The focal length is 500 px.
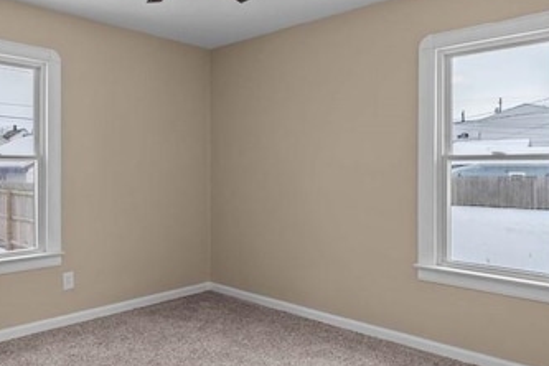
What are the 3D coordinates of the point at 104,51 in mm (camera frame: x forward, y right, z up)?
(4175, -1497, 1152)

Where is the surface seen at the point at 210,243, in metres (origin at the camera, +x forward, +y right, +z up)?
(5.25, -0.70, -0.63)

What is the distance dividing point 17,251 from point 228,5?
2530 mm

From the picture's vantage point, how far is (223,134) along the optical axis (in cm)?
507

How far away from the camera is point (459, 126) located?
372cm

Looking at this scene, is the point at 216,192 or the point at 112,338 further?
the point at 216,192

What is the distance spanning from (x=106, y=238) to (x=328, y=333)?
2021 mm

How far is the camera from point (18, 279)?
360 cm

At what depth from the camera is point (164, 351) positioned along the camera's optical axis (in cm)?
347

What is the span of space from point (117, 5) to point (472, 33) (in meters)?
2.56

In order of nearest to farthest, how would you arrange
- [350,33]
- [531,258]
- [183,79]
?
[531,258] → [350,33] → [183,79]

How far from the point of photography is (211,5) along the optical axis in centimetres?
383

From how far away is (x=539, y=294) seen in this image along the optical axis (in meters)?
3.32

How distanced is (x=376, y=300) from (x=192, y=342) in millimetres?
1449

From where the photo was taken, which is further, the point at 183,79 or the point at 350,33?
the point at 183,79

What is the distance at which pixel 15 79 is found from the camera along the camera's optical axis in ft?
11.9

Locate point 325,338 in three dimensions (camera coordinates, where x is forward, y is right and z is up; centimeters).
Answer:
(393, 36, -118)

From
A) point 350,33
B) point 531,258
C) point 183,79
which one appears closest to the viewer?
point 531,258

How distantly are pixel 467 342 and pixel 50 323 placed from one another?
3.06 metres

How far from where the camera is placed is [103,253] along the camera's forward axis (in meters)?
4.22

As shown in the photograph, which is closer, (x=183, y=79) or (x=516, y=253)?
(x=516, y=253)

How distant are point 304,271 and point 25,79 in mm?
2828

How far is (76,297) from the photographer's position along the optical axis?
4.01m
